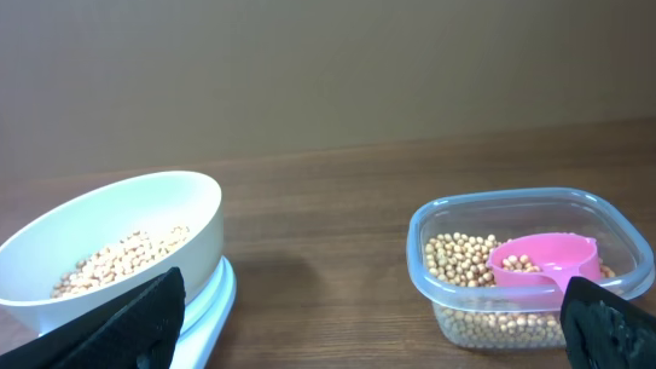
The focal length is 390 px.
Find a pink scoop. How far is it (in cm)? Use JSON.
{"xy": [562, 252], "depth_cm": 30.2}
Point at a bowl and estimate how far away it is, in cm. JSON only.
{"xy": [156, 201], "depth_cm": 38.3}
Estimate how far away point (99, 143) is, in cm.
65.4
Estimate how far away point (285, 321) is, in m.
0.331
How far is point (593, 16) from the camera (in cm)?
54.0
